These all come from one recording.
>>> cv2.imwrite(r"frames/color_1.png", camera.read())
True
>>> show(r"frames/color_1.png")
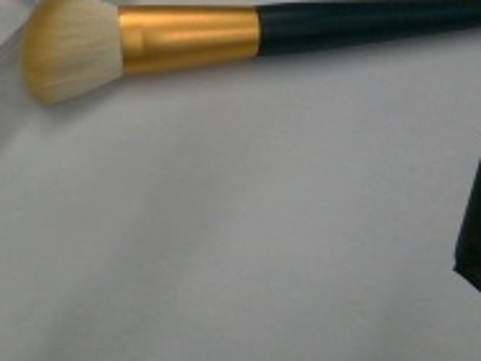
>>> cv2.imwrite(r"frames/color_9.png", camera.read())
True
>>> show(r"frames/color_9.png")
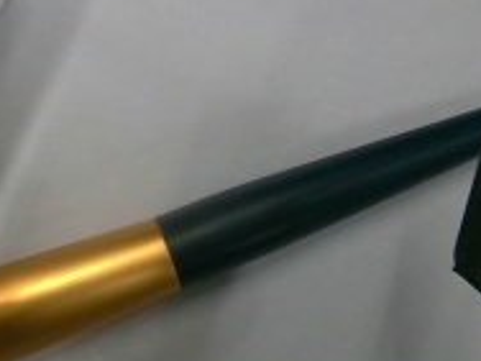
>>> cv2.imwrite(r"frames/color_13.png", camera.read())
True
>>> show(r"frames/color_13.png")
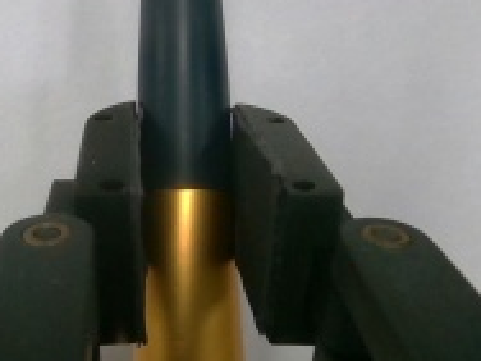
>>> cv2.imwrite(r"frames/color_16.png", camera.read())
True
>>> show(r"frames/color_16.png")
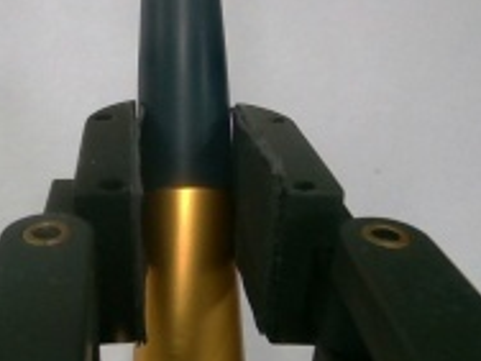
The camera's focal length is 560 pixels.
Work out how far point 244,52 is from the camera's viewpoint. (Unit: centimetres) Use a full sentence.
The z-distance from the camera to point 244,52 is 23.4 cm.
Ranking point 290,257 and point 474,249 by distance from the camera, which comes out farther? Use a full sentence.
Between point 290,257 and point 474,249, the more distant from the lens is point 474,249.
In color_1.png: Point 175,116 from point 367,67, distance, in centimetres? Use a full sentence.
The Euclidean distance from point 175,116 to point 367,67 measures 7.1 cm.
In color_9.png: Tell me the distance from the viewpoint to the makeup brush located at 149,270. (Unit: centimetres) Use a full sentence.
The makeup brush located at 149,270 sits 11.6 cm from the camera.
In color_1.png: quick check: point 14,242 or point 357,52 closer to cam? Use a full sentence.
In the depth comparison of point 14,242 and point 357,52, the closer one is point 14,242.
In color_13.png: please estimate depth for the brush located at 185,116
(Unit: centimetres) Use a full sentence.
Measured from the camera, the brush located at 185,116 is 10.0 cm away.
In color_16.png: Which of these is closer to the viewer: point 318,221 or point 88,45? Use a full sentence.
Comparing point 318,221 and point 88,45, the smaller distance from the camera belongs to point 318,221.
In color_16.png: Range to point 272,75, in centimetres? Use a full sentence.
From the lens, point 272,75 is about 23.3 cm away.
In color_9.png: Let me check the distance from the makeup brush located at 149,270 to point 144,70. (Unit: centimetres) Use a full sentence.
The real-world distance between the makeup brush located at 149,270 and point 144,70 is approximately 5.1 cm.
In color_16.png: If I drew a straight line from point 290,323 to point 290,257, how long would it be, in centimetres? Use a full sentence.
Measured in 3D, the distance from point 290,323 to point 290,257 is 1.0 cm.
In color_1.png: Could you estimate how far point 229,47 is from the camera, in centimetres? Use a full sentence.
The estimated depth of point 229,47 from the camera is 18.8 cm.
